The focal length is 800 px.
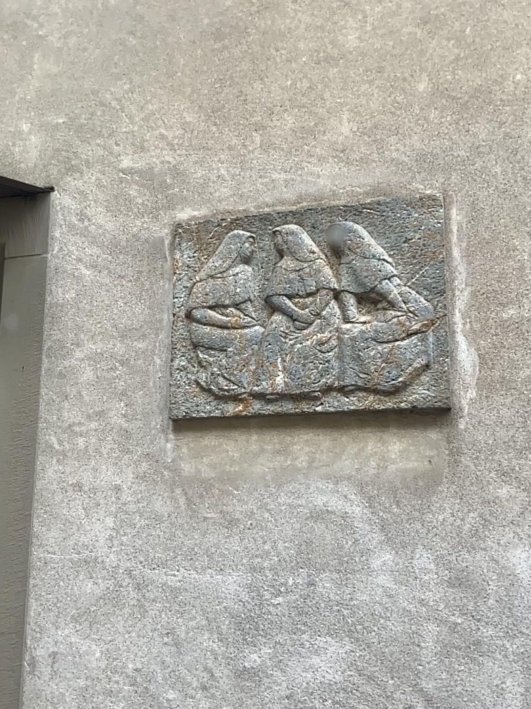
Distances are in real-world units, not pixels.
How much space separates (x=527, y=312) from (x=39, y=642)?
5.20 ft

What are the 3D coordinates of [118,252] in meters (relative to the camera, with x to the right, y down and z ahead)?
(-0.44, -0.30, 2.40)

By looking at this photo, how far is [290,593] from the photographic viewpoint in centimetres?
205

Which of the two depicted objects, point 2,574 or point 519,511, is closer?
point 519,511

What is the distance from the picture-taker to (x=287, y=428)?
2141mm

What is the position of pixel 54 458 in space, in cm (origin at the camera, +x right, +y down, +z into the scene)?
(-61, 30, 232)

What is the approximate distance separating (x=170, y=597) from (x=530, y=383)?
3.59 ft

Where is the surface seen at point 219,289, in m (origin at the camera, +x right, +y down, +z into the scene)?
(-0.13, -0.18, 2.26)

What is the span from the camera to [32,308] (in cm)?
244

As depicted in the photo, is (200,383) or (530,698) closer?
(530,698)

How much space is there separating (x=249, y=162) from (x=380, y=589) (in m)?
1.25

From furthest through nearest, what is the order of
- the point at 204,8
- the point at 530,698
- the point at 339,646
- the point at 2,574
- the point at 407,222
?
the point at 204,8
the point at 2,574
the point at 407,222
the point at 339,646
the point at 530,698

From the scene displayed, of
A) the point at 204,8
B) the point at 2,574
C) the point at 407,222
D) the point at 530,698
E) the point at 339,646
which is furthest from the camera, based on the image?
the point at 204,8

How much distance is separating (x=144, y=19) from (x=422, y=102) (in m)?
0.96

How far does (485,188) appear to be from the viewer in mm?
2124

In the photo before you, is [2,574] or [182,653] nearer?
[182,653]

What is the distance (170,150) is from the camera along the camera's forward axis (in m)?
2.43

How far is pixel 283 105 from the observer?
7.73ft

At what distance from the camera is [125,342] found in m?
2.33

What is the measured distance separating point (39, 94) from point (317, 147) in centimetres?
97

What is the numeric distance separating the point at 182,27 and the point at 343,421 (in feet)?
4.44

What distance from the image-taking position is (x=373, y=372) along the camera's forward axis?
2.08 m

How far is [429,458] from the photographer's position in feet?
6.62
